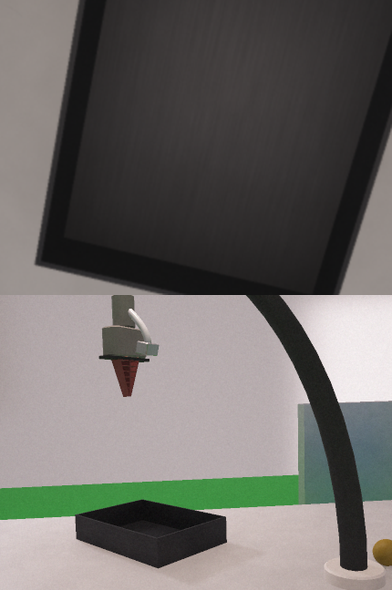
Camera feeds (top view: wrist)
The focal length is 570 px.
Q: What's the z-distance of the bin at pixel (238,85) from the camera? A rough figure will do.
A: 36 centimetres.
Q: What's the 3D distance pixel (119,272) to the bin at pixel (238,85)? A rough figure will do.
A: 14 centimetres.
Q: i need the depth for pixel (320,200)
A rough figure will do.
A: 37 centimetres.
Q: Looking at this photo, what's the depth of pixel (91,20)? A rough figure will do.
A: 33 centimetres.
Q: Tell me the distance from the viewpoint to pixel (168,227). A rough figure will do.
A: 38 centimetres.
Q: Find the depth of pixel (113,170). A rough figure will do.
A: 37 centimetres.
Q: Is pixel (200,182) less than 20 centimetres away from where the picture was taken? (Y/N)
A: N.
Q: What distance separates pixel (119,272) from the camera? A rough figure will do.
A: 34 centimetres.
